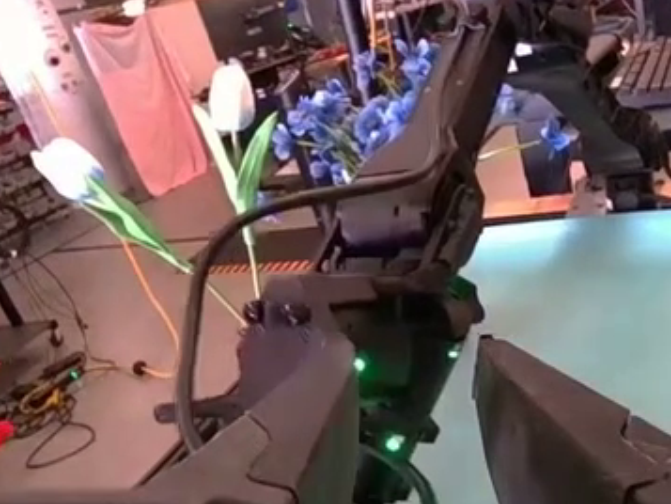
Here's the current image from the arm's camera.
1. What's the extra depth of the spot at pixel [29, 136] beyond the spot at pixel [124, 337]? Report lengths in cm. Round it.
194 cm
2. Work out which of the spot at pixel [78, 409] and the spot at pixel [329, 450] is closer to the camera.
the spot at pixel [329, 450]
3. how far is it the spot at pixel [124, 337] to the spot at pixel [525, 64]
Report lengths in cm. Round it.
301 cm
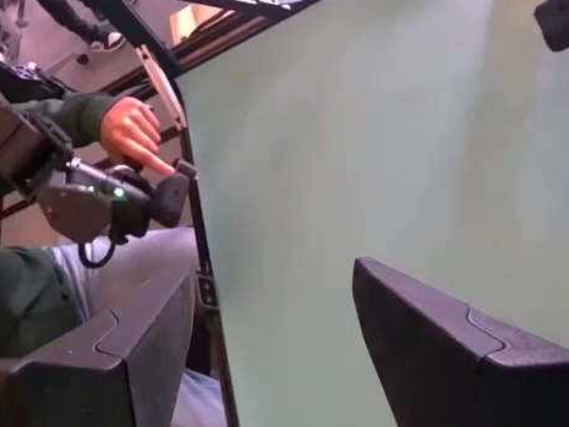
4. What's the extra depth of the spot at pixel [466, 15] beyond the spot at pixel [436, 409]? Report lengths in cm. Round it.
50 cm
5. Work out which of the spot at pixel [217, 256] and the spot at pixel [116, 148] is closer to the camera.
the spot at pixel [116, 148]
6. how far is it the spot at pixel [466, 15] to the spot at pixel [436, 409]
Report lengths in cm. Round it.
63 cm
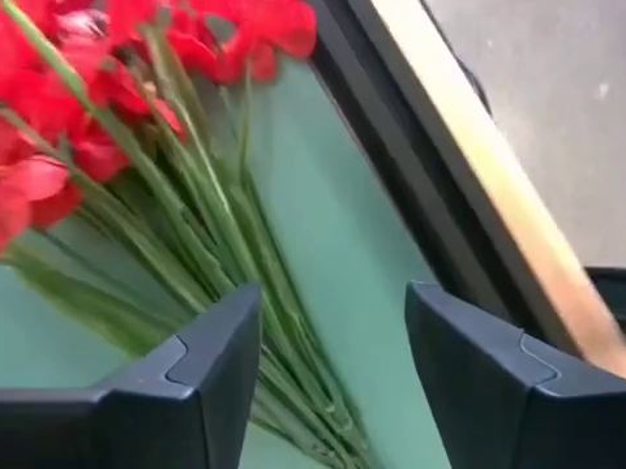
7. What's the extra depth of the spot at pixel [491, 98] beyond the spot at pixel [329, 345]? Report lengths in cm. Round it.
90 cm
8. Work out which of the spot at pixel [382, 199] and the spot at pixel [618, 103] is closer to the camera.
the spot at pixel [382, 199]
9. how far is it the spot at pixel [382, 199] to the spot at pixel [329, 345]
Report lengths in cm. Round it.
5 cm
